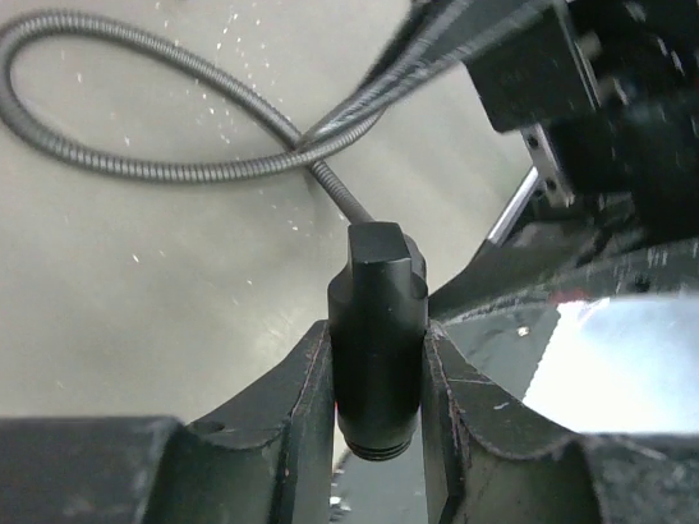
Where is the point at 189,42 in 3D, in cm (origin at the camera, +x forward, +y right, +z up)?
(37.0, -11.6, 16.0)

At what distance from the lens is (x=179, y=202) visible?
33.8 cm

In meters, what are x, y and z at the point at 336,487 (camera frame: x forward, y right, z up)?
(0.339, -0.009, -0.155)

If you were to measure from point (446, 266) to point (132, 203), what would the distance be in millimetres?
255

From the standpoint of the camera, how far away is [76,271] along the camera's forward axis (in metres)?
0.30

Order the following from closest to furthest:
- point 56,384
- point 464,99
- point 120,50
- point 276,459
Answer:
point 276,459
point 56,384
point 120,50
point 464,99

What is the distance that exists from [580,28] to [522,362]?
0.34m

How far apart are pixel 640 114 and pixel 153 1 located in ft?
1.13

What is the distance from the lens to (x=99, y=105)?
328mm

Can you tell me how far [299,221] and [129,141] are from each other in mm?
125

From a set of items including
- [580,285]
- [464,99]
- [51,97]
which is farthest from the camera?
[464,99]

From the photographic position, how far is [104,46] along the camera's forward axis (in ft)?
1.11

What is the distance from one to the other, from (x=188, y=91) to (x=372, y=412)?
306 millimetres

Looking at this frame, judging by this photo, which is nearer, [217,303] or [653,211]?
[653,211]

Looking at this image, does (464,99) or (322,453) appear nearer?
(322,453)

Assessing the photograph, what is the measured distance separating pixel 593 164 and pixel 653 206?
3.5 centimetres

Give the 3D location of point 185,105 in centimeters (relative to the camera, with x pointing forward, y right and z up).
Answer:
(35.7, -11.4, 11.0)

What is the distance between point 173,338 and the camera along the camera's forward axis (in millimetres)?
315

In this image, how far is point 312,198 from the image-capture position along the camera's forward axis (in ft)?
1.27

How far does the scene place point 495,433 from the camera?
0.07 meters

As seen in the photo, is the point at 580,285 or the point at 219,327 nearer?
the point at 580,285

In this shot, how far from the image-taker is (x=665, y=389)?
545 millimetres

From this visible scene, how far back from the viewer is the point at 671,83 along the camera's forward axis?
0.489 ft
